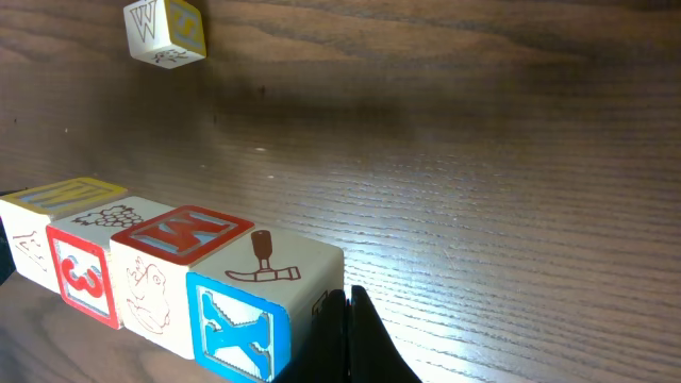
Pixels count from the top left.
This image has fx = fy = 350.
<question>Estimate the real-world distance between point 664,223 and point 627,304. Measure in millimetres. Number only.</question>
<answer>39</answer>
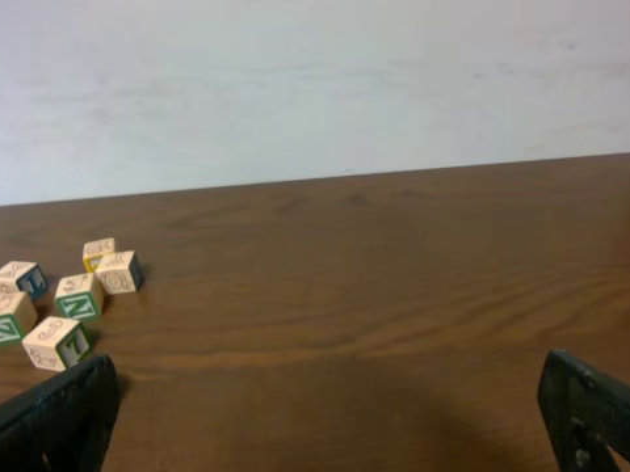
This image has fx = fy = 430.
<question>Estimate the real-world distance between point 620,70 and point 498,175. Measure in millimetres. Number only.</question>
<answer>214</answer>
